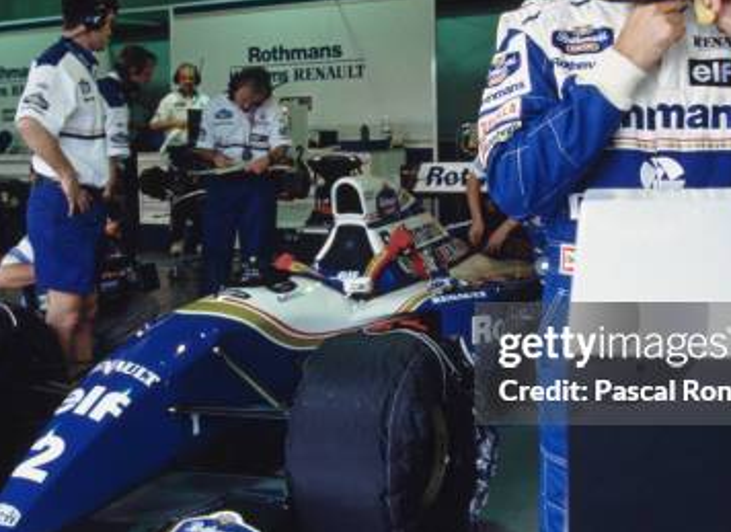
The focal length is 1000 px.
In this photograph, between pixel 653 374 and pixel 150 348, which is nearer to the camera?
pixel 653 374

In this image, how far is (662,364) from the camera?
65 centimetres

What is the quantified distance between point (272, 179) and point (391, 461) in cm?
396

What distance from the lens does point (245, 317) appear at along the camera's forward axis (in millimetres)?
2870

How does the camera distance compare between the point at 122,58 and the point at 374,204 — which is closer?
the point at 374,204

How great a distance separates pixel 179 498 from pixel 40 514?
0.86 meters

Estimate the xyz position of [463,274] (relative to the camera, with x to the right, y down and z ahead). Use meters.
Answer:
(0.38, 0.03, 3.91)

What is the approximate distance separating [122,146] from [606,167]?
10.6ft

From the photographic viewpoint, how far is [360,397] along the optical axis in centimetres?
234

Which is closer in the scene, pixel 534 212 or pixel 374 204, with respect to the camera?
pixel 534 212

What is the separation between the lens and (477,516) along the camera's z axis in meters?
2.67

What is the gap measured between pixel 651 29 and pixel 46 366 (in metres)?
2.41

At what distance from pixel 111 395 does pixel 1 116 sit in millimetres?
10904

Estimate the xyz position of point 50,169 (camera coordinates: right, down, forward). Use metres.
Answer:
(-1.18, -0.36, 3.75)

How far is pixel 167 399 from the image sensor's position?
262 cm

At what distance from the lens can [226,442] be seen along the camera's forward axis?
10.4ft

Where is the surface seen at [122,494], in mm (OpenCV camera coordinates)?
(-609, 569, 2544)

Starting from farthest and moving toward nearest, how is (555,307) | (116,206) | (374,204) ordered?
(116,206) > (374,204) > (555,307)

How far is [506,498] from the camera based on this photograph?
3137 millimetres

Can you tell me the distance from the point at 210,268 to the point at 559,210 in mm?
4804

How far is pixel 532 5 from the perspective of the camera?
1471mm

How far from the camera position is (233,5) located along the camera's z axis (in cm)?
1039

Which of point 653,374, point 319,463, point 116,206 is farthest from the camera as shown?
point 116,206
